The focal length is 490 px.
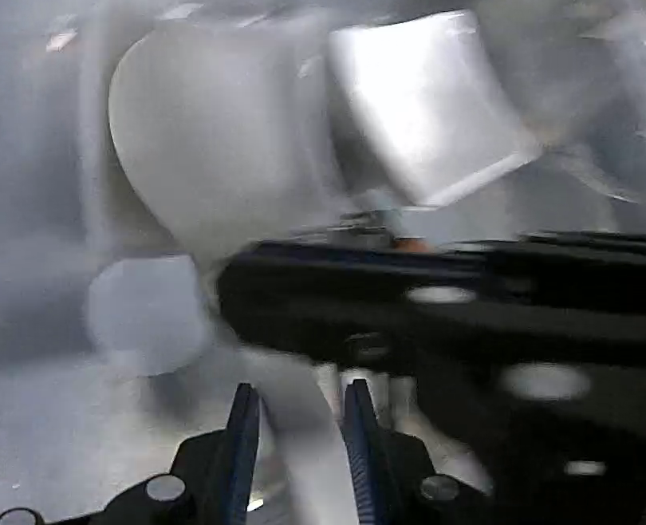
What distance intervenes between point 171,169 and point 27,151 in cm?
7.3

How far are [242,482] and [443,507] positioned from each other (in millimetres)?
41

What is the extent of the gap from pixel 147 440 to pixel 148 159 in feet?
0.349

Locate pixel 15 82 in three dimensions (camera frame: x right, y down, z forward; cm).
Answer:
(-12.8, -7.8, 16.6)

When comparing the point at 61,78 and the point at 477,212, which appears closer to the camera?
the point at 61,78

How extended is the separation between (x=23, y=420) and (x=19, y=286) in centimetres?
5.1

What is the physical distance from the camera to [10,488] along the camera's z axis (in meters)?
0.141

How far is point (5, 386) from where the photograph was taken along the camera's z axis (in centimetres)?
14.9

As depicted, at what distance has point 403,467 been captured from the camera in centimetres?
8.5

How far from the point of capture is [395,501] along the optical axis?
75 millimetres

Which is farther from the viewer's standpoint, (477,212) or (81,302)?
(477,212)

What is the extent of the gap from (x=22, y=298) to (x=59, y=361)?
0.092 ft

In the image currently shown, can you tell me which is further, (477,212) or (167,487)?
(477,212)

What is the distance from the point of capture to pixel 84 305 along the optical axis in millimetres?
170

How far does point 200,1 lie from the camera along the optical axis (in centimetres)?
21.1

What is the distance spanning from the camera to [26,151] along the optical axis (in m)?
0.167

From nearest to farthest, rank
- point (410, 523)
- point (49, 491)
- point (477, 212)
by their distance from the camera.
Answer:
point (410, 523) → point (49, 491) → point (477, 212)

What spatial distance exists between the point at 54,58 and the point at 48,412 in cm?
14.7

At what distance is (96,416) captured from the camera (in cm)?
16.5

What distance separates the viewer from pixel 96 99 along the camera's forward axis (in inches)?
7.20

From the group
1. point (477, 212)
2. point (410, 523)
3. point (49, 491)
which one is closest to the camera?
point (410, 523)

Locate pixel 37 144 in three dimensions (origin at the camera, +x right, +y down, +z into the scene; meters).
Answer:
(-0.115, -0.049, 0.170)

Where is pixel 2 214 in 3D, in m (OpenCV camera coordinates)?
(-0.123, -0.020, 0.159)
